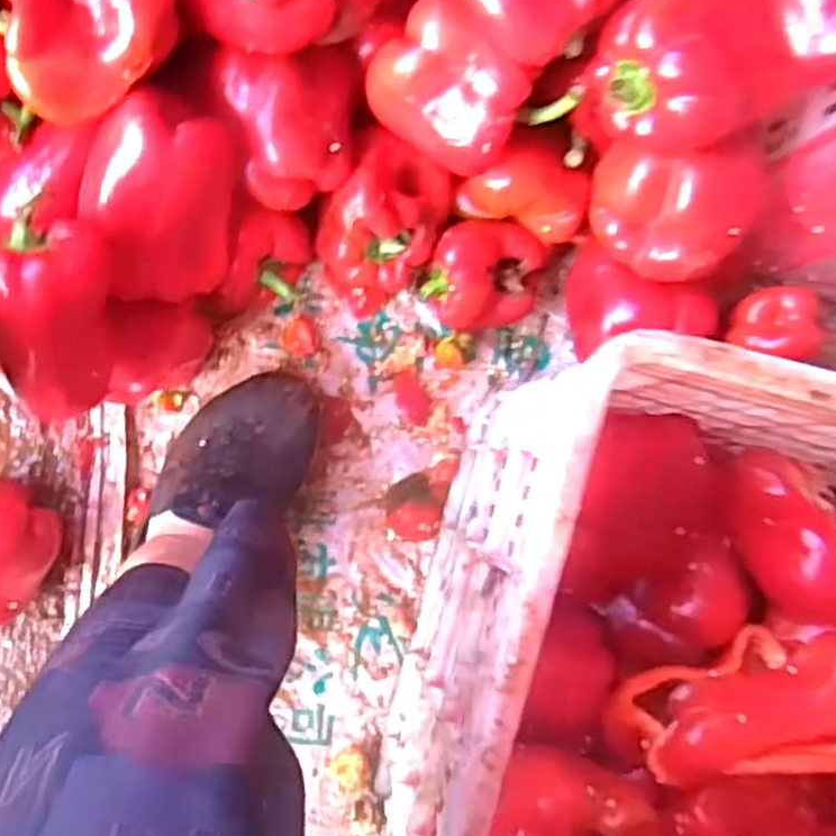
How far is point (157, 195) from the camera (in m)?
0.542
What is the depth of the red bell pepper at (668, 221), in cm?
57.2
